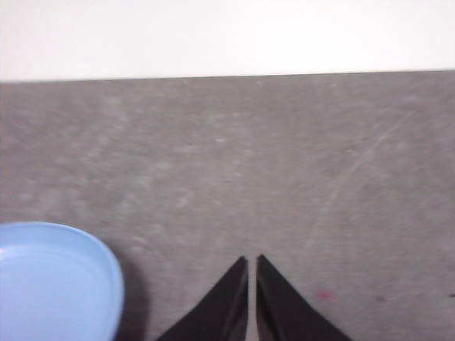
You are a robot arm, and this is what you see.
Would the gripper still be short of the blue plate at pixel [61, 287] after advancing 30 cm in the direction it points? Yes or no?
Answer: No
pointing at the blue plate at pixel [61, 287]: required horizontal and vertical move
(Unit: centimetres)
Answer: 14.2 cm to the left and 9.5 cm down
